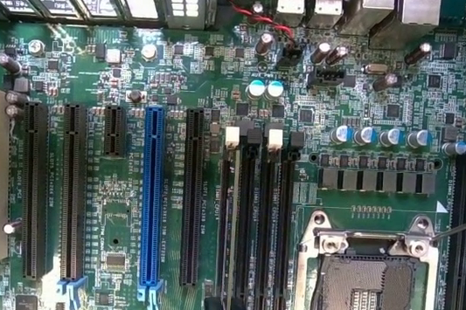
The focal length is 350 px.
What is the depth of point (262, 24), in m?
0.177
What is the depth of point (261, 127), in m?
0.181
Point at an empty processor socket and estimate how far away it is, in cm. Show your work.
Position in the image: (369, 297)
Edges: (295, 285), (424, 294)
Size in the image = √((424 − 295)² + (294 − 285)²) = 129 px
Actual size ≈ 7.1 cm
Distance from the camera = focal length × actual size ÷ size in the image = 350 × 7.1 ÷ 129 = 19.3 cm
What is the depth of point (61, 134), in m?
0.181
